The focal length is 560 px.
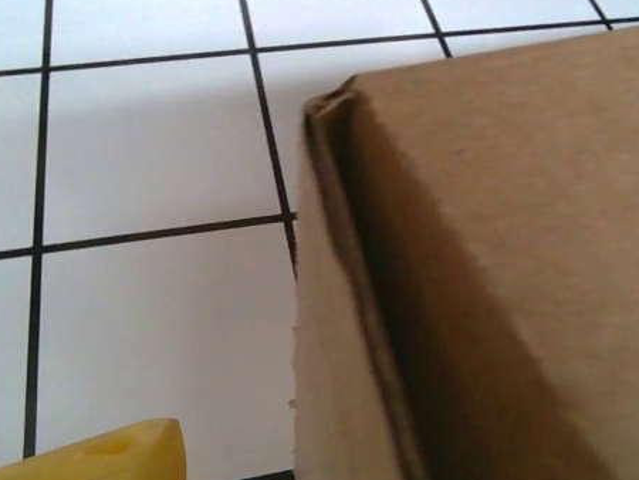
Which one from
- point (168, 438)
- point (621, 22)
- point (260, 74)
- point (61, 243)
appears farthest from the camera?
point (621, 22)

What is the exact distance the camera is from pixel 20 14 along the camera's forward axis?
285mm

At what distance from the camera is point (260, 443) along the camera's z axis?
0.623 ft

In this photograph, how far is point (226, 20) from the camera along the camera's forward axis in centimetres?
29.3

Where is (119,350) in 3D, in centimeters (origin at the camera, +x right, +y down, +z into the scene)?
(-7.2, 4.0, 20.3)

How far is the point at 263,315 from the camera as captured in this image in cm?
21.3

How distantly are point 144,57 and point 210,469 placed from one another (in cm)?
19.6

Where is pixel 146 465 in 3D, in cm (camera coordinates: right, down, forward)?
(-2.3, 3.1, 7.6)

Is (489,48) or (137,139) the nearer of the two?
(137,139)

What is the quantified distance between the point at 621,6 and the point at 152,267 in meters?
0.300

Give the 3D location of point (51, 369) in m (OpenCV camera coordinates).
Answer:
(-0.095, 0.046, 0.197)

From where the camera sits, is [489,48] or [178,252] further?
[489,48]

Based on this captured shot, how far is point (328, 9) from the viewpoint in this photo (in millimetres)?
303

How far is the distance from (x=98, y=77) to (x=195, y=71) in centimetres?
4.6

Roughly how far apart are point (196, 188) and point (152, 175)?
0.067 ft

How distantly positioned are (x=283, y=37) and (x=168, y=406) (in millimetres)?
191

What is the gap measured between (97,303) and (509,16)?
0.853ft

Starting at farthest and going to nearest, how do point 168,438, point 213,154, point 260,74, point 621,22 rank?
point 621,22, point 260,74, point 213,154, point 168,438

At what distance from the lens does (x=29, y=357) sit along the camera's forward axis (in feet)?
0.653

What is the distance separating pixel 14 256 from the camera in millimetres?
218

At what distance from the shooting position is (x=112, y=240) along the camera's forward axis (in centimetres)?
22.5

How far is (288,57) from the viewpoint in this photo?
0.283 m

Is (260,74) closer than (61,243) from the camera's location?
No
